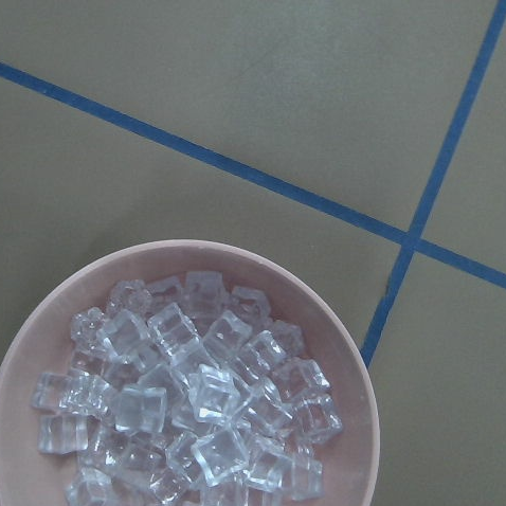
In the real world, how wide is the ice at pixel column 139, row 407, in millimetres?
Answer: 30
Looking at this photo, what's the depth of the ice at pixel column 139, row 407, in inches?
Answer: 11.5
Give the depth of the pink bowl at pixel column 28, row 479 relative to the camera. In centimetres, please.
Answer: 27.9
